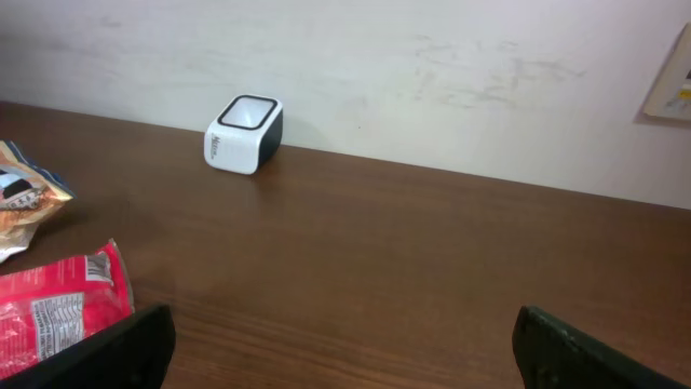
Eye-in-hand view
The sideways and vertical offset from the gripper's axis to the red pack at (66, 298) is 7.8 in left and 3.9 in down.
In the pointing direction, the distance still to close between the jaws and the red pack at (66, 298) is 4.7 in.
